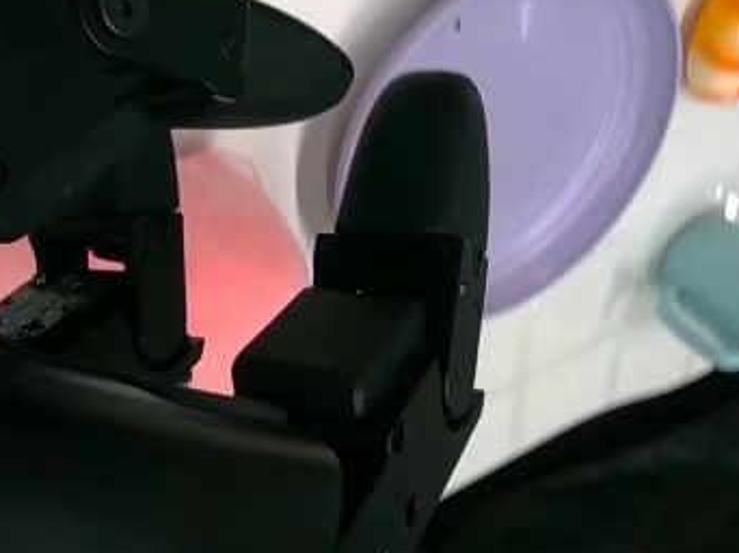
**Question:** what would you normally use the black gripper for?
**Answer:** it's used for grabbing and holding objects.

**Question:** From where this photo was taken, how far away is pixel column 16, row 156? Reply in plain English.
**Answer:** That's 8.0cm.

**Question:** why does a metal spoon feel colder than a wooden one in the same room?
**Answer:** metal conducts heat away from your hand faster than wood does.

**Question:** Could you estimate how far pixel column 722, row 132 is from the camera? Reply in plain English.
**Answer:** Looks like 50.7cm.

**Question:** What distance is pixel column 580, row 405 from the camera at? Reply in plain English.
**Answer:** It's about 60.2cm away.

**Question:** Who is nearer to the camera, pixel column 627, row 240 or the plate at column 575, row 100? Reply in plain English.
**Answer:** Should be the plate at column 575, row 100.

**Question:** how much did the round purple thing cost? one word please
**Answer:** unknown

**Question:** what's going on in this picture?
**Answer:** a black robot gripper is held over a white tiled-looking surface with a purple plate, something pink and a few other colourful items on it.

